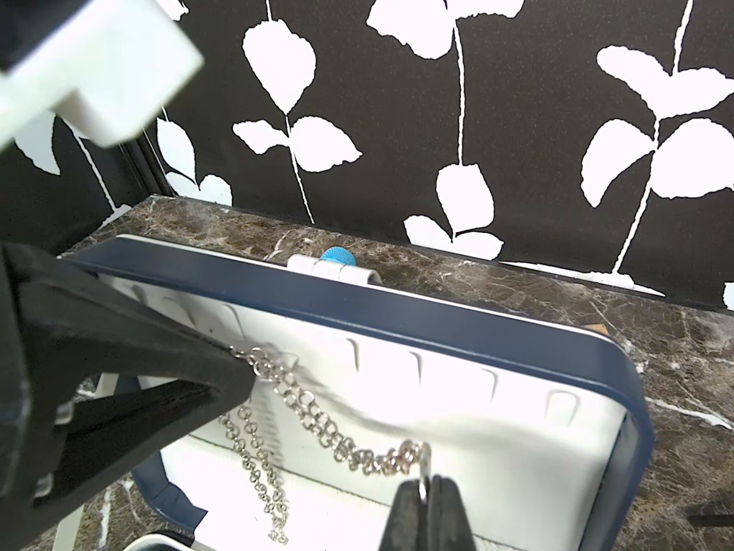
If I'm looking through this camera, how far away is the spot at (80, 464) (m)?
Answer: 0.123 m or so.
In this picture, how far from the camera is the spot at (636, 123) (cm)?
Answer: I'd say 33.6 cm.
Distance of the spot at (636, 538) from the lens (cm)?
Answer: Maybe 25.9 cm.
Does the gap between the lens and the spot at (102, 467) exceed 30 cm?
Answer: no
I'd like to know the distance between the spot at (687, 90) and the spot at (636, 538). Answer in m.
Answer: Roughly 0.333 m in a straight line.
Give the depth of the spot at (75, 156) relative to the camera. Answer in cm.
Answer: I'd say 64.0 cm.
